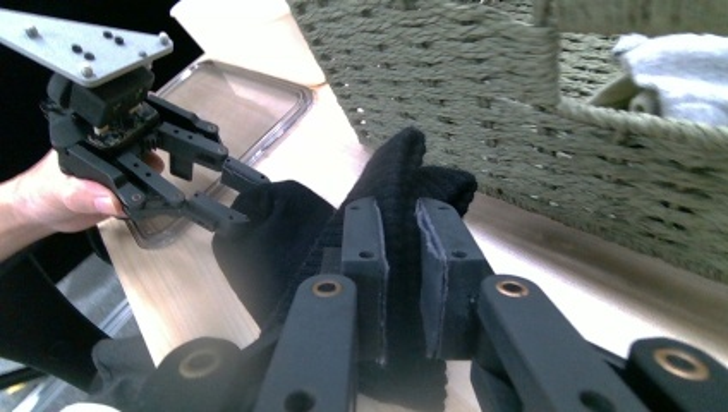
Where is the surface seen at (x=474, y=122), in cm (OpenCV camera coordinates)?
(5.2, -3.8, 17.2)

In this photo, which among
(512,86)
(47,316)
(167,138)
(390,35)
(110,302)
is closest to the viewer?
(512,86)

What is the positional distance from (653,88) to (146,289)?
0.322 metres

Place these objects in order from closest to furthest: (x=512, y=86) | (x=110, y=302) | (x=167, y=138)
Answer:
(x=512, y=86)
(x=167, y=138)
(x=110, y=302)

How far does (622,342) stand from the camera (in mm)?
143

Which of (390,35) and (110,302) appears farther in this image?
(110,302)

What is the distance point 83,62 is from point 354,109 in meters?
0.155

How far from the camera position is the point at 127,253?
319 millimetres

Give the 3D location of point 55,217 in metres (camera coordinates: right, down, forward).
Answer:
(-0.218, 0.009, 0.262)

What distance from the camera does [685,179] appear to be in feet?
0.391

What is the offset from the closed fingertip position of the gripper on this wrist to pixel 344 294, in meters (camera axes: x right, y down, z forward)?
(-0.012, 0.009, -0.047)

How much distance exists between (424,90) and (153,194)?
177 millimetres

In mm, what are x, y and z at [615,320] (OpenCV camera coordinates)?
(101, 46, 148)

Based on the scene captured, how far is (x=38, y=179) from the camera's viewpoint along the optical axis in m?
0.251

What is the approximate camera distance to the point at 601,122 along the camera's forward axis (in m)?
0.124

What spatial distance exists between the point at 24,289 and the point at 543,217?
1.635 feet

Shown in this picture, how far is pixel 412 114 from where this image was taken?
20.2 cm

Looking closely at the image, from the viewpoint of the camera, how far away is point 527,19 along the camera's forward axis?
117 mm

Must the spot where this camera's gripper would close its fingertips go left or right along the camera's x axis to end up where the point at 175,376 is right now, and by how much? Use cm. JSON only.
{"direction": "left", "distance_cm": 3.5}

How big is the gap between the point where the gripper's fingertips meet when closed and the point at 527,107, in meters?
0.077

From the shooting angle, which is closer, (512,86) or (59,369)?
(512,86)

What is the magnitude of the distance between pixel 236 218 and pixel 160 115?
106mm

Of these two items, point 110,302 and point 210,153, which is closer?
point 210,153

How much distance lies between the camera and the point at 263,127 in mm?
355

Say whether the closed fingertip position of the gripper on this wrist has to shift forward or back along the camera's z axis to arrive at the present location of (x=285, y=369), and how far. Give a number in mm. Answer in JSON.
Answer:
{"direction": "back", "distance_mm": 63}

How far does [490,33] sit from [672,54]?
63mm

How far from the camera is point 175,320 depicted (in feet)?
0.816
